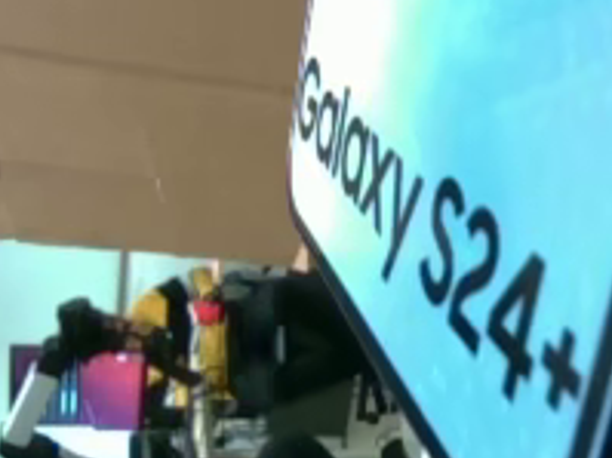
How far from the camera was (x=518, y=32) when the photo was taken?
6.2 centimetres

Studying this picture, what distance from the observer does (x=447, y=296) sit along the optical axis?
67 mm

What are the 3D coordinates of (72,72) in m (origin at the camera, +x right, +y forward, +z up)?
(-0.159, 0.738, 0.109)

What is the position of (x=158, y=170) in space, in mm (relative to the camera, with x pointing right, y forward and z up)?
(-105, 768, 42)

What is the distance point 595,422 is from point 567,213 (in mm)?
12

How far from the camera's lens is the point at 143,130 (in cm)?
75.8

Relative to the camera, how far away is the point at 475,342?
0.062 meters

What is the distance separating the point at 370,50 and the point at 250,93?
68.2 centimetres

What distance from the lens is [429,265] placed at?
0.071m

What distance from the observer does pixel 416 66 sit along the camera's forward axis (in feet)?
0.256

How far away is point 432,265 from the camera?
70 mm

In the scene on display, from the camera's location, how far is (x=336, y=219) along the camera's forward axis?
3.62 inches

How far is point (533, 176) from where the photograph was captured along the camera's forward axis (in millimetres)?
58

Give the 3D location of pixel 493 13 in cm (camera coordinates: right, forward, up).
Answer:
(1.3, 6.6, 1.4)
